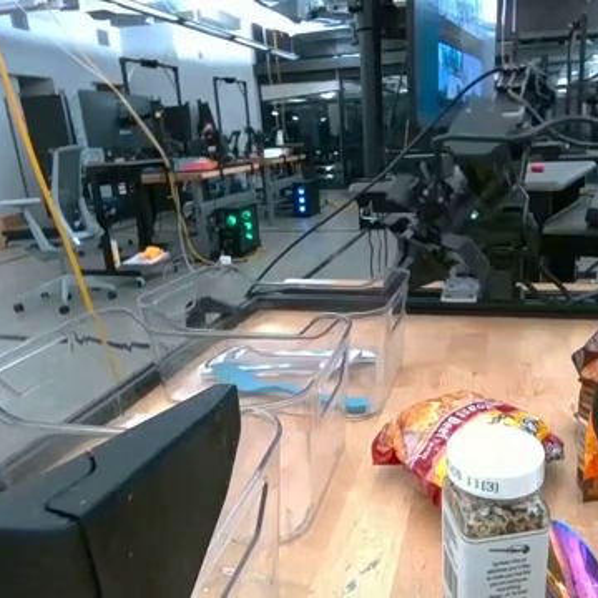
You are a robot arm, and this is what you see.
To keep a napkin apart from the packet near (x=412, y=437), which side of the photo, right or left, should it be placed on? Answer in JSON.

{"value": "left"}

If the robot kept only the right half of the image, would the white-lidded jar near (x=497, y=515) still be visible? Answer in JSON.

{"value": "yes"}

